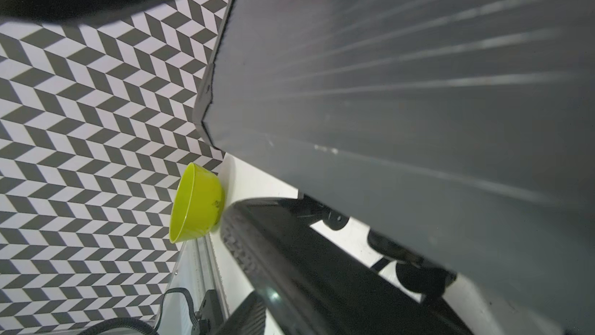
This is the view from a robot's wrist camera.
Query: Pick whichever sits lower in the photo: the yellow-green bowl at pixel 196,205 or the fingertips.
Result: the fingertips
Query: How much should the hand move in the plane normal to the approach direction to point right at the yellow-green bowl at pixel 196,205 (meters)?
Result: 0.175 m left; 0.117 m down
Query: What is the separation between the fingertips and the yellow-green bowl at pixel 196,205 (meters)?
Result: approx 0.298 m
